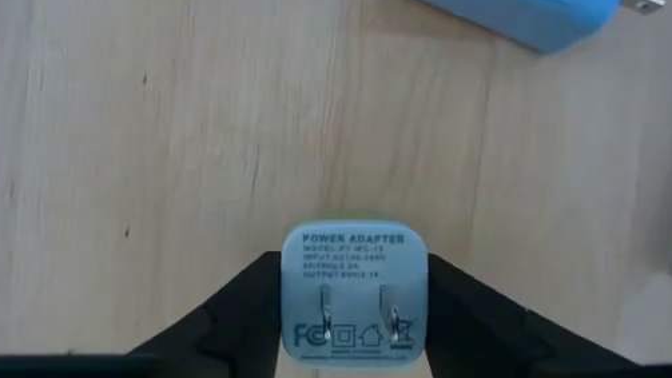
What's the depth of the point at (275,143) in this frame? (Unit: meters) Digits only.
0.13

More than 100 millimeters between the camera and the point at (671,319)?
yep

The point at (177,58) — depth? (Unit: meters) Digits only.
0.13

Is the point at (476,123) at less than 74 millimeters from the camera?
nope

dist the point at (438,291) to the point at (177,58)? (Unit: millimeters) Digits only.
102

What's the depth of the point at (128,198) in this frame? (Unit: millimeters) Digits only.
131

